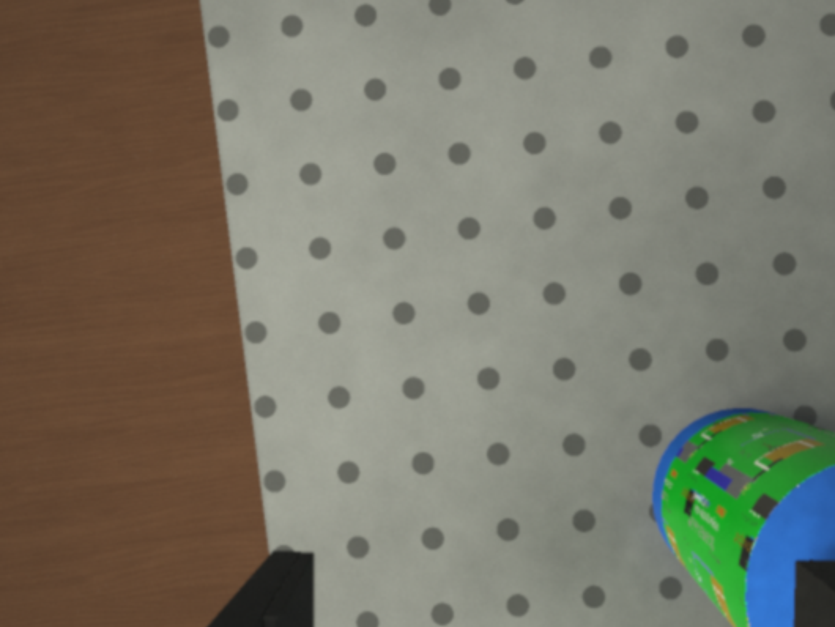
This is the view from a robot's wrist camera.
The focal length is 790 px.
Input: Tell me the distance from the camera to the bottle. (in cm) Roughly is fine.
Output: 18 centimeters
Input: Tell me the distance from the camera to the spot at pixel (645, 276). (in cm) Roughly is fine.
Output: 29 centimeters
Input: Tell me the distance from the camera to the spot at pixel (241, 60). (in cm) Roughly is fine.
Output: 30 centimeters
